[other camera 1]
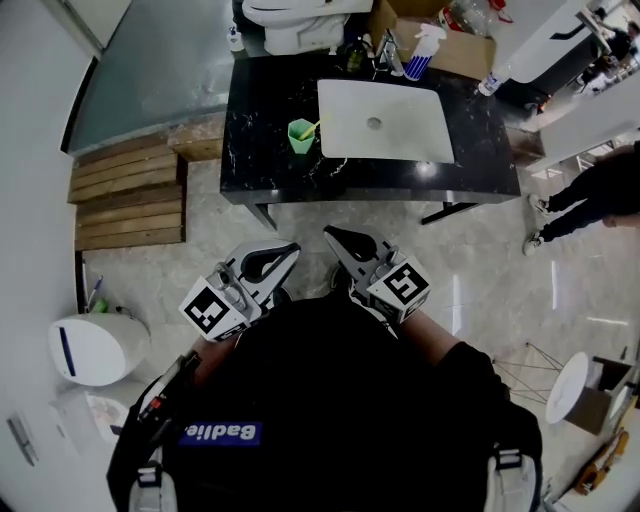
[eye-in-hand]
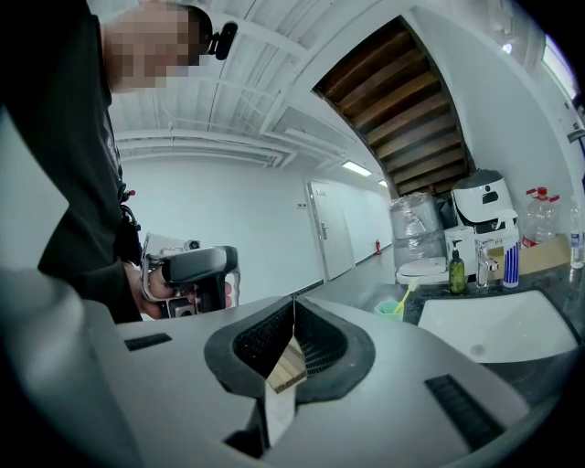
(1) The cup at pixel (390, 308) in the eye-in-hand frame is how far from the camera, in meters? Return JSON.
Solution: {"estimate_m": 0.30}
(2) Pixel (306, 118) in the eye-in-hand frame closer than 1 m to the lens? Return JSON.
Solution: {"estimate": false}
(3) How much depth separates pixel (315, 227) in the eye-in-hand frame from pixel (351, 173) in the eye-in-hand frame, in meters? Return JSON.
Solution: {"estimate_m": 1.07}
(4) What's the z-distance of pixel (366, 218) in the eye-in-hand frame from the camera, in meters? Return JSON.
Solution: {"estimate_m": 3.62}
